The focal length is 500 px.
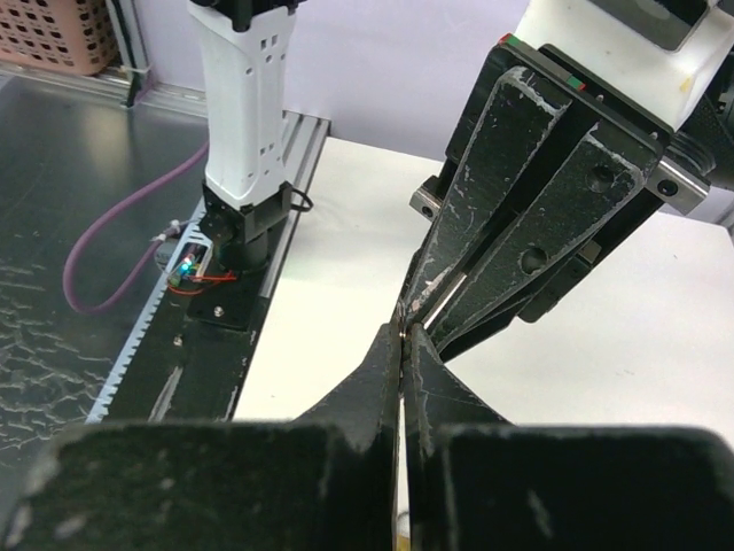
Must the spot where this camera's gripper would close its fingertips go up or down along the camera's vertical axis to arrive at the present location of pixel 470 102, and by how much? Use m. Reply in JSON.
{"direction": "up", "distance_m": 0.077}

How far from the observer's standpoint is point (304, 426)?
0.035 meters

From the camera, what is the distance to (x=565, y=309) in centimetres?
65.4

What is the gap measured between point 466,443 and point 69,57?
36.46 inches

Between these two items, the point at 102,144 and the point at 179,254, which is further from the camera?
the point at 102,144

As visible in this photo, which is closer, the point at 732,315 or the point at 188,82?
the point at 732,315

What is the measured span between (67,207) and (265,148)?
1.100 ft

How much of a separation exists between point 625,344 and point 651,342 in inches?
1.66

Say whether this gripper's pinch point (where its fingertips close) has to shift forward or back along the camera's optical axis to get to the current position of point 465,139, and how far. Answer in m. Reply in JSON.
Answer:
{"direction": "forward", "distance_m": 0.027}

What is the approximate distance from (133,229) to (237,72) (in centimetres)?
33.3

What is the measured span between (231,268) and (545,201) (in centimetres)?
50.1

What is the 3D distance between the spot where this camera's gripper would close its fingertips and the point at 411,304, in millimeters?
21

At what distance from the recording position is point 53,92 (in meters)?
0.776

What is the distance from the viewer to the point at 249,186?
48.7cm

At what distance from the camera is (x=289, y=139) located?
2.583 feet

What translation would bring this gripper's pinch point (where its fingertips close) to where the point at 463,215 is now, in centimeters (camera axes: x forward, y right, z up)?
(1.2, 2.1, 3.7)

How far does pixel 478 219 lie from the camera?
0.159m

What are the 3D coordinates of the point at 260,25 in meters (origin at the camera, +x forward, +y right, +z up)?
(0.364, -0.076, 0.180)

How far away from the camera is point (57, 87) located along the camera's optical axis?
2.567 ft

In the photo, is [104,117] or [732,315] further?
[104,117]

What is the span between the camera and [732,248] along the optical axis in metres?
0.775

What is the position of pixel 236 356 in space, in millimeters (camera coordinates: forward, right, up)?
(557, -141, -89)

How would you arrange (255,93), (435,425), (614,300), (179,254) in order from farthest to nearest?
1. (614,300)
2. (179,254)
3. (255,93)
4. (435,425)

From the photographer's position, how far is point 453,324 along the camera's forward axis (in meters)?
0.167

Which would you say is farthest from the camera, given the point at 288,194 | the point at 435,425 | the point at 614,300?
the point at 614,300

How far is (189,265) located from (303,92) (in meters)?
0.354

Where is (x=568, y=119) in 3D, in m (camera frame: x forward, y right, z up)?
(0.143, 0.060, 0.047)
